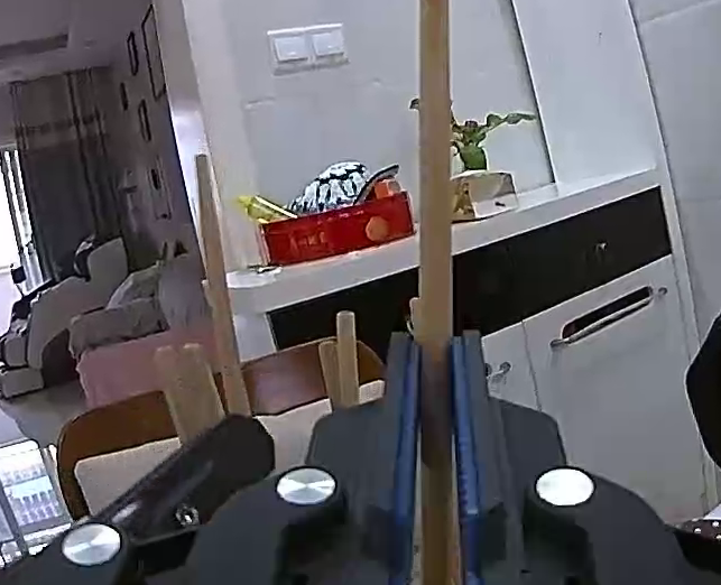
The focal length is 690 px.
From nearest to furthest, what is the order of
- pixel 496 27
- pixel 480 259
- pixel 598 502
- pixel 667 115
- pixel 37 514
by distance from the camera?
pixel 598 502 → pixel 480 259 → pixel 667 115 → pixel 496 27 → pixel 37 514

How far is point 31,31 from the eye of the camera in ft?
14.04

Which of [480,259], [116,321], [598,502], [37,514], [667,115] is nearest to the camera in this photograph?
[598,502]

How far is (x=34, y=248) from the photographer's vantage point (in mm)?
5179

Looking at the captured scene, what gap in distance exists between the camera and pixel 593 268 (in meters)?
1.26

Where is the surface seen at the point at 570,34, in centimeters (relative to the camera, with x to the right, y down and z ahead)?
(47.1, -57.8, 143.4)

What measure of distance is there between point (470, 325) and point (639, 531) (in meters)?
1.08

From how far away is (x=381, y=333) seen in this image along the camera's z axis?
3.489 ft

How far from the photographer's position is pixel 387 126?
142.9 centimetres

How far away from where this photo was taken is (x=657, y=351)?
4.398 feet

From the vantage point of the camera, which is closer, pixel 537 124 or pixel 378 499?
pixel 378 499

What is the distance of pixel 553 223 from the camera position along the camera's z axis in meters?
1.21

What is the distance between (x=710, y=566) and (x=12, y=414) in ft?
16.11

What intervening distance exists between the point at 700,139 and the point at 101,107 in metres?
5.14

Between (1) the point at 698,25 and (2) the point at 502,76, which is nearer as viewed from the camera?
(1) the point at 698,25

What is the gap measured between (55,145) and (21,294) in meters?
1.24

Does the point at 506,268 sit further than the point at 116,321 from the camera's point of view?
No

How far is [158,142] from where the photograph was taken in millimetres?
4239

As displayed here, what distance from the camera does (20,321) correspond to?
4784mm

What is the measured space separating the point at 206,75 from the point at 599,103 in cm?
84.6

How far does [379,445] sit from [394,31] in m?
1.46

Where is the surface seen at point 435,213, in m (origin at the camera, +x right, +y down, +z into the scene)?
(0.014, -0.015, 0.130)

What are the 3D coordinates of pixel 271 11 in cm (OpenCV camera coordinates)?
(-18.8, -55.8, 130.8)
